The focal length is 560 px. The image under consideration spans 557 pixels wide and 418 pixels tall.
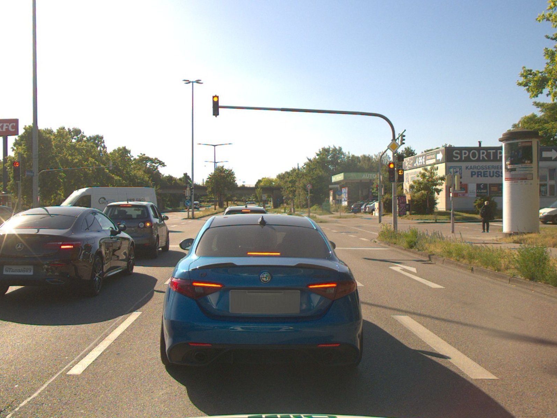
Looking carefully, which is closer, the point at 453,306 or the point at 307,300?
the point at 307,300

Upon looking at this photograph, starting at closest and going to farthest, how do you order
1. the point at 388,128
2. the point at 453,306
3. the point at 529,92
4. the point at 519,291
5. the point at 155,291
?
the point at 453,306 → the point at 155,291 → the point at 519,291 → the point at 388,128 → the point at 529,92

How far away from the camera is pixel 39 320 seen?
24.6 feet

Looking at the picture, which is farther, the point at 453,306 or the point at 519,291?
the point at 519,291

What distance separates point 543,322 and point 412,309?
1774 mm

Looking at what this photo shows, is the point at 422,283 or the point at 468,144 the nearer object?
the point at 422,283

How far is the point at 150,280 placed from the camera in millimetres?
11218

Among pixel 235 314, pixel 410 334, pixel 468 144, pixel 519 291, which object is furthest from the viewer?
pixel 468 144

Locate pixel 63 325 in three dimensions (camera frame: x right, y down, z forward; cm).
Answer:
(-272, 141, 707)

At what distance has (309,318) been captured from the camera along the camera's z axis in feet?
15.0

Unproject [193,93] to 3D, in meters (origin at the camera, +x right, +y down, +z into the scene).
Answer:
(-9.33, -12.02, 61.16)

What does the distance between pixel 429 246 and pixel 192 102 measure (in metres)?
46.4

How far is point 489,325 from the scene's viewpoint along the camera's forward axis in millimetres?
7626

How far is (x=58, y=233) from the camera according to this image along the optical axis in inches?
341

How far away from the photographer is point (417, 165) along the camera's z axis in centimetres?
6459

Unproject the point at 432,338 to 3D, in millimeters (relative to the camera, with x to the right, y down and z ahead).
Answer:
(1815, 1458, 6703)

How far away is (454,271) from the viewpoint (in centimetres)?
1409

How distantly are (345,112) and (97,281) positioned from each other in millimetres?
17471

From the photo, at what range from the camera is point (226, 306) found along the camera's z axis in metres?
4.56

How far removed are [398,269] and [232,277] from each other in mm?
10430

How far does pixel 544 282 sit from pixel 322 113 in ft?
49.7

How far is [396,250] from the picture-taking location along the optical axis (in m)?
20.2

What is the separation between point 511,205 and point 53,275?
63.8 feet
